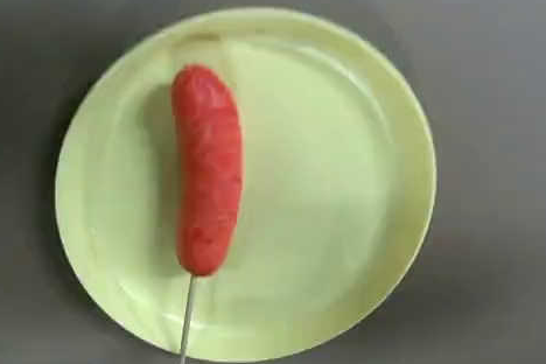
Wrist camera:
1. Work out how far the yellow plate near 349,181 is from the camera's viewpoint. Reply in plain English.
Somewhere near 9 inches.
2. Planning a pinch grasp on the yellow plate near 349,181: how wide is it? Reply in plain English.
Close to 7 inches.
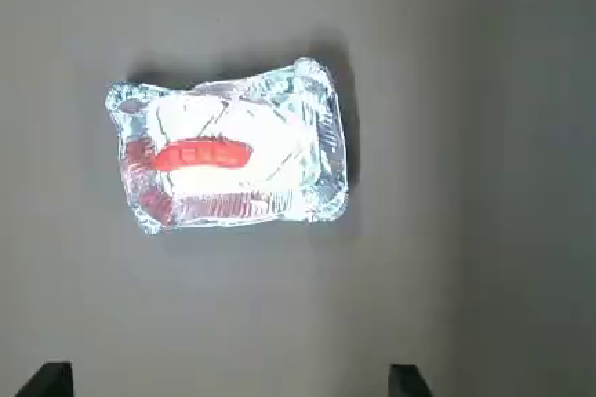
3. Work out how far the foil pan near 323,203 is from the camera's viewpoint. Reply in plain English.
Somewhere near 21 inches.
4. Planning a pinch grasp on the foil pan near 323,203: how wide is it? Reply in plain English.
Close to 6 inches.
